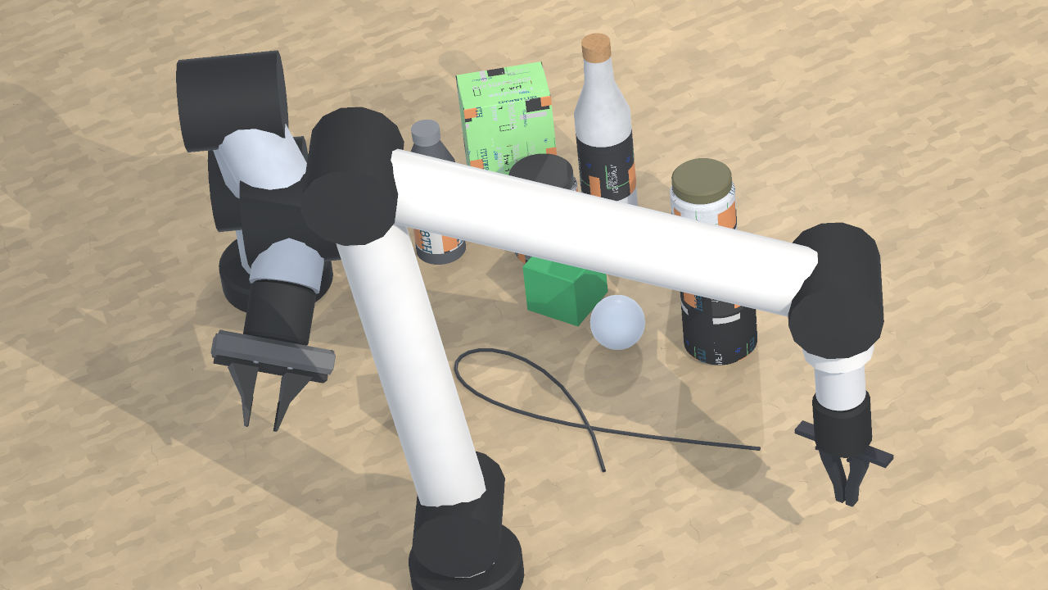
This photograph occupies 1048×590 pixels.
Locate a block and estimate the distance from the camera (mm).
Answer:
(562,290), 3437 mm

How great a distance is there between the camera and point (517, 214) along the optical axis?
286.3cm

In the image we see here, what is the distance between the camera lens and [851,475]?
120.62 inches

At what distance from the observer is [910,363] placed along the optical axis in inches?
132.78

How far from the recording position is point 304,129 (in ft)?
12.345

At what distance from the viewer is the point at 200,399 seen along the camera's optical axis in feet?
11.237

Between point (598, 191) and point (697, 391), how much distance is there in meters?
0.290

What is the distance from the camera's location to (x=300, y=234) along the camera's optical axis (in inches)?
127.11

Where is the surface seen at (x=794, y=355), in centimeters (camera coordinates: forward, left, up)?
(339.8, -27.8, -6.2)

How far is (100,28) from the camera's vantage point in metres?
3.951

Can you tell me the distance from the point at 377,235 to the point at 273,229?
38.6cm

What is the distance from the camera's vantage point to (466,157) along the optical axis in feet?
11.787

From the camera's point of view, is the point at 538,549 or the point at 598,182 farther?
the point at 598,182

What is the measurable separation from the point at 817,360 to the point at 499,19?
105.5 cm

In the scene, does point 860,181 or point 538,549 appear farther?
point 860,181

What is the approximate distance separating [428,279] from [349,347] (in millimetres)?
132

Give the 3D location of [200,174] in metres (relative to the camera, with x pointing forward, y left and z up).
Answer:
(3.717, 0.364, 0.136)
